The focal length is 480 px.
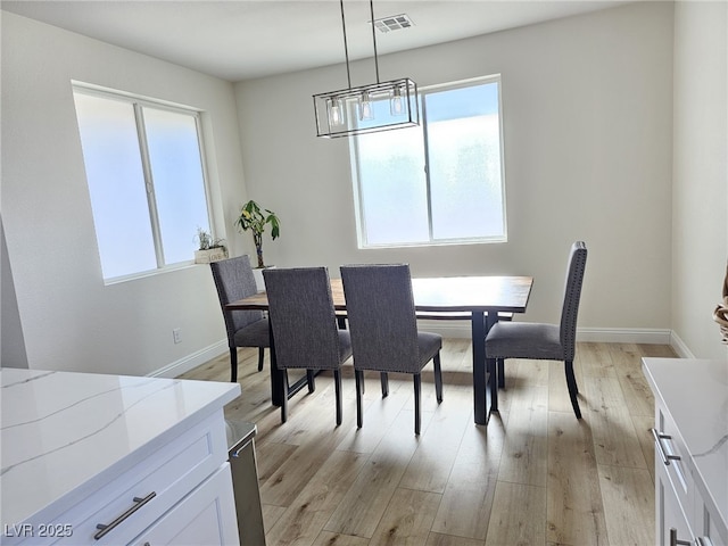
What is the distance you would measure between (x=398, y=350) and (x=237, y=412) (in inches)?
48.2

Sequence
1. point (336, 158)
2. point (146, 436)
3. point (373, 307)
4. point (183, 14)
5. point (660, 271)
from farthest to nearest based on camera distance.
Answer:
point (336, 158)
point (660, 271)
point (183, 14)
point (373, 307)
point (146, 436)

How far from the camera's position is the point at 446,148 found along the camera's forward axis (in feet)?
14.1

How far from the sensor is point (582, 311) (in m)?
4.07

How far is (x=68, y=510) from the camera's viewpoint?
807mm

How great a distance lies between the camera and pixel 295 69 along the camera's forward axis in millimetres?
4586

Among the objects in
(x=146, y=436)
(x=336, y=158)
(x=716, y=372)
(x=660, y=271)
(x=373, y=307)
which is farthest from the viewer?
(x=336, y=158)

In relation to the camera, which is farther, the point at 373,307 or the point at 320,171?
the point at 320,171

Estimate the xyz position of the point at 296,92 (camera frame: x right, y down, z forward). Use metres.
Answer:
(-0.66, -1.77, 4.68)

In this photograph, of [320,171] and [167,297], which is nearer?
[167,297]

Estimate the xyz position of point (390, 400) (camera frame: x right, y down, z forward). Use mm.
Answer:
(178, 851, 3174)

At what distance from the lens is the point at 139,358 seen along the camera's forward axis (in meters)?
3.67

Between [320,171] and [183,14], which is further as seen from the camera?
[320,171]

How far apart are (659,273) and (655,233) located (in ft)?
1.05

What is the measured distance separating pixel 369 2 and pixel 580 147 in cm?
201

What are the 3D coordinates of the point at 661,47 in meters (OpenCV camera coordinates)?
(2.22, -1.68, 3.55)

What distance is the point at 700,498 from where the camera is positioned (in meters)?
0.89

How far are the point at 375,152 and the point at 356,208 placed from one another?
563mm

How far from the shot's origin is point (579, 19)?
3717mm

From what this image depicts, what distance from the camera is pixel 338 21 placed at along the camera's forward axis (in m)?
3.42

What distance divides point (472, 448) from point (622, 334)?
221 cm

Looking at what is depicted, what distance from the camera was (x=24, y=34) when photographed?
2.94m

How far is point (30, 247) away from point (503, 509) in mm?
3020
